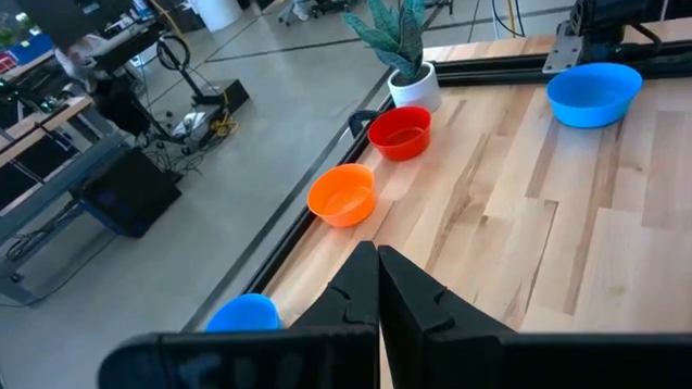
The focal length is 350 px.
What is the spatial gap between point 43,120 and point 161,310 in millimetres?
1450

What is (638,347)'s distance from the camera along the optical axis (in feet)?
0.12

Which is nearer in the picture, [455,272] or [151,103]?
[455,272]

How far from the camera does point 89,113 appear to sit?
8.327ft

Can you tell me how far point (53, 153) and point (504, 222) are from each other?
9.778ft

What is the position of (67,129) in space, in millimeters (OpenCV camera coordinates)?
(-2031, -472, 2556)

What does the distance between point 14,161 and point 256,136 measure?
5.131 feet

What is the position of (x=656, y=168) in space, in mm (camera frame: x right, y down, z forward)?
(397, -33, 442)

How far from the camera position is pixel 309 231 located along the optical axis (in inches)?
24.08

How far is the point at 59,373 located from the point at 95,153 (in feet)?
4.58

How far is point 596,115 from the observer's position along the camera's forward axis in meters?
0.50

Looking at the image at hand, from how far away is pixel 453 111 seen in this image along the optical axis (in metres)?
0.69

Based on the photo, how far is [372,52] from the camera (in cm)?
329.5

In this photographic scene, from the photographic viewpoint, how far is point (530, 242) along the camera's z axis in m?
0.44

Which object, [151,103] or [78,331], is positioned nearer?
[78,331]

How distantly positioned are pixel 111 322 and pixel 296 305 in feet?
6.79

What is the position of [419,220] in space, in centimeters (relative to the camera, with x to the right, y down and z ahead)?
(11.2, 3.9, 53.5)

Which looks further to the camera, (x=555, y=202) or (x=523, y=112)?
(x=523, y=112)

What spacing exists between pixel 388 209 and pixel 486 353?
537mm

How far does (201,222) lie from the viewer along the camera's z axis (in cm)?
239.6

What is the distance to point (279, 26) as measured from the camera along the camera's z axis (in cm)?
496.8

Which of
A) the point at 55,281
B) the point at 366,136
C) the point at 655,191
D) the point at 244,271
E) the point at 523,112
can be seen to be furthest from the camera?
the point at 55,281

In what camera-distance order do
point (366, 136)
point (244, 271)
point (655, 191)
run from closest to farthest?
point (655, 191), point (366, 136), point (244, 271)
